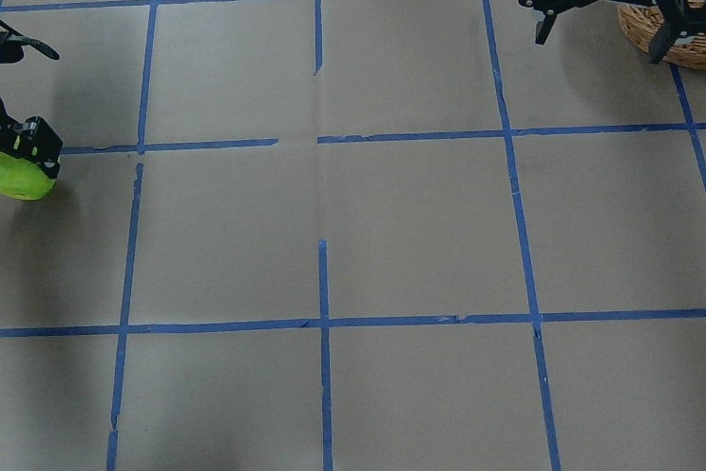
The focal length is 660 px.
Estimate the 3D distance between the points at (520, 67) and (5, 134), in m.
0.659
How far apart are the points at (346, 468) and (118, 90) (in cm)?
57.2
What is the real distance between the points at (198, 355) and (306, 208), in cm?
21.9
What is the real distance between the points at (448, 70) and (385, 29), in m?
0.109
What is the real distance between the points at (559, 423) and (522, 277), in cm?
16.4
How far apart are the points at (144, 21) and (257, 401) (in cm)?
55.8
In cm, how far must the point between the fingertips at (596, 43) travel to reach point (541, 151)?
32.7
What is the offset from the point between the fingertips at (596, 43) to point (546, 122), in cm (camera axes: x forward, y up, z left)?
32.1, -5.2, -7.5
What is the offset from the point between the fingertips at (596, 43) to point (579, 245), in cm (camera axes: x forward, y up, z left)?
25.2, -20.4, -9.0
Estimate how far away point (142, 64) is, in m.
0.945
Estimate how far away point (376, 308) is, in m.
0.794
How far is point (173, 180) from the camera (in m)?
0.871
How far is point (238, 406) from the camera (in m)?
0.750
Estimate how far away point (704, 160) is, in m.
0.842
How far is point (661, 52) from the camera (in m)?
0.529
